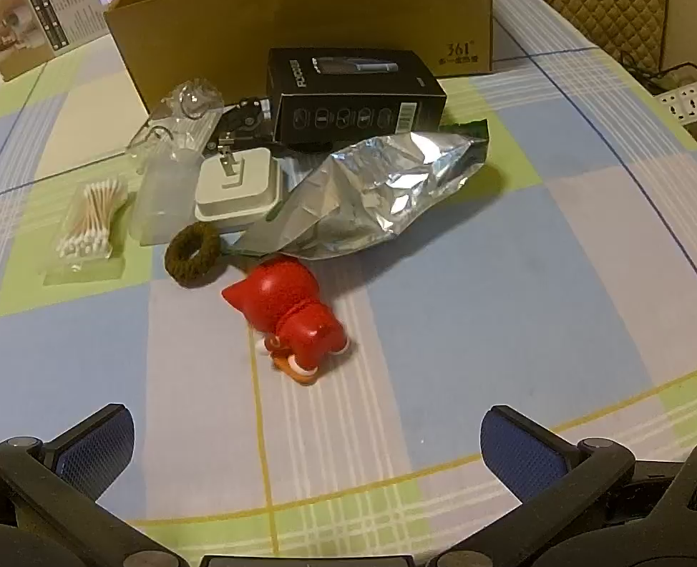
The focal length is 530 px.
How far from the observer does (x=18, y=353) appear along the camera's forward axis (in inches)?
13.31

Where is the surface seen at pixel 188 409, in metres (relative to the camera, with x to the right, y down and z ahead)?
(-0.093, 0.074, 0.298)

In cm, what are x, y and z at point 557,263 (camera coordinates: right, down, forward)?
(13.4, -1.2, 32.7)

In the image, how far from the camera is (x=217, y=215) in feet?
1.230

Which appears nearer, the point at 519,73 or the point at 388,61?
the point at 388,61

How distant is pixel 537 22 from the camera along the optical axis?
1.707 feet

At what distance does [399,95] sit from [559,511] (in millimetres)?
352

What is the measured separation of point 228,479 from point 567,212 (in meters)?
0.278

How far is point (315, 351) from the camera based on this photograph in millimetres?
289

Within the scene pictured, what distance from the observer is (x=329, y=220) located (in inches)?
12.41

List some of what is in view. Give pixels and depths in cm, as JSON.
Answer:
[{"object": "cardboard box", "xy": [300, 1], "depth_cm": 39.9}, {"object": "red figurine", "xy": [290, 321], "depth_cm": 29.0}]

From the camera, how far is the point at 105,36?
650 mm

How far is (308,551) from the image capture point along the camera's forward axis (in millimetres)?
242

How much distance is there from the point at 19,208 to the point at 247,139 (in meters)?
0.243

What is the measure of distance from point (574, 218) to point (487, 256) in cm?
7.3

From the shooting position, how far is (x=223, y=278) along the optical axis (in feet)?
1.166

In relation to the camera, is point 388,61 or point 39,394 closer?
point 39,394

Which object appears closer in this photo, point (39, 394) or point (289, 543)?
point (289, 543)
